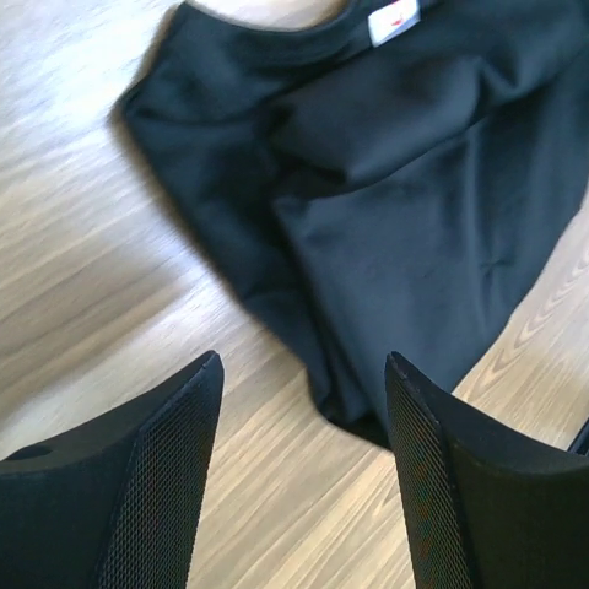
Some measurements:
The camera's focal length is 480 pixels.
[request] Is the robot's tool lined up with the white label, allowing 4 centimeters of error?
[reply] no
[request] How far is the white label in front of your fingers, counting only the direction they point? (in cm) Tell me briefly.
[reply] About 15.4 centimeters, forward only.
